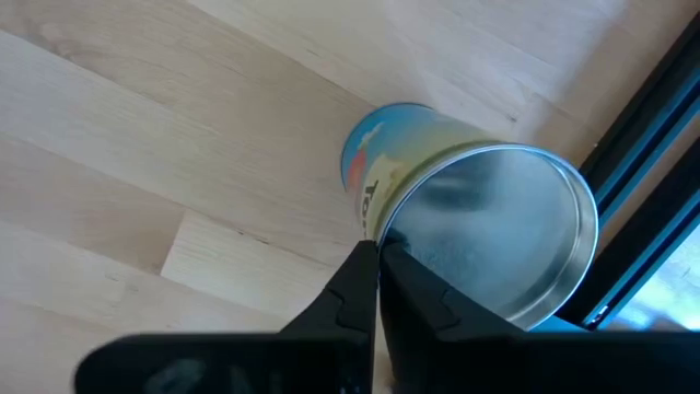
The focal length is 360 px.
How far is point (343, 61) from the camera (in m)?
0.17
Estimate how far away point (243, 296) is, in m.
0.21
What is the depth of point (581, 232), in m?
0.12
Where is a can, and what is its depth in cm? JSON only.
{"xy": [485, 204], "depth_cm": 12.3}
